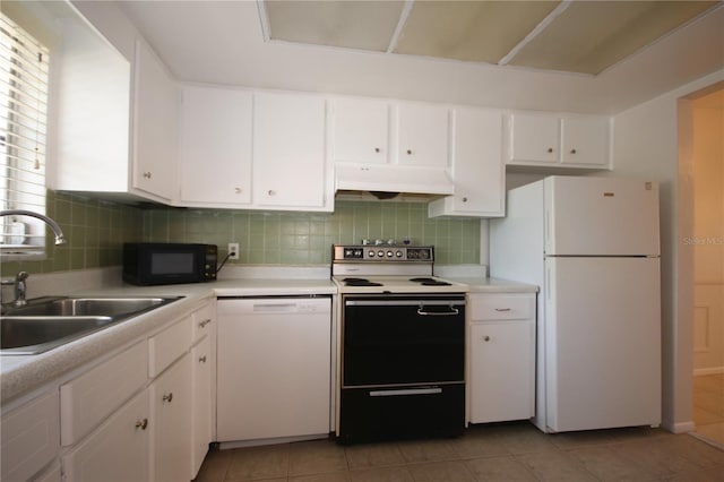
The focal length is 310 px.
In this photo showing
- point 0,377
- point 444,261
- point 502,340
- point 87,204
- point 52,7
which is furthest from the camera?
point 444,261

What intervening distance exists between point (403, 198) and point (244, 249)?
4.14ft

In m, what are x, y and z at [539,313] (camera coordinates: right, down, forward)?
(1.14, 0.47, 2.01)

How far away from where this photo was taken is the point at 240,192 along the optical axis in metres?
2.01

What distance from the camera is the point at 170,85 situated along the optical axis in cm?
183

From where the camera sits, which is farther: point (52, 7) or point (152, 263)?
point (152, 263)

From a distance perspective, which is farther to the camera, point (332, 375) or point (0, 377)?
point (332, 375)

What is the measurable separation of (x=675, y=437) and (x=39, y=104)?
12.8 feet

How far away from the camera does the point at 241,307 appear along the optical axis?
68.4 inches

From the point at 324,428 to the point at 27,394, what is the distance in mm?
1487

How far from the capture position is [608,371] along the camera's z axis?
1.90 metres

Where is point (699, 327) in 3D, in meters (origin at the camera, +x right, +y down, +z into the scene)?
(3.06, 0.78, 2.82)

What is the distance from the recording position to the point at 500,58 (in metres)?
1.71

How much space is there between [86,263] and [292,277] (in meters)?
1.16

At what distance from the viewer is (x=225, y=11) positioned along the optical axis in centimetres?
137

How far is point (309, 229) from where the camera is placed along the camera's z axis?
237cm

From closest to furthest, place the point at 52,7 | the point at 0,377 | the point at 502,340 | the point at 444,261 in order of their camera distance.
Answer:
the point at 0,377 → the point at 52,7 → the point at 502,340 → the point at 444,261

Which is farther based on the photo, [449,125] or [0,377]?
[449,125]

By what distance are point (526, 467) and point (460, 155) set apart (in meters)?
1.92

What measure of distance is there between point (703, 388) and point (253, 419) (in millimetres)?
3547

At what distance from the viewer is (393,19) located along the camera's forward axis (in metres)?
1.43

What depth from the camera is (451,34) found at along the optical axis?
1520 mm

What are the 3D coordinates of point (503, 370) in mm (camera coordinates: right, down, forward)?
(898, 819, 1970)
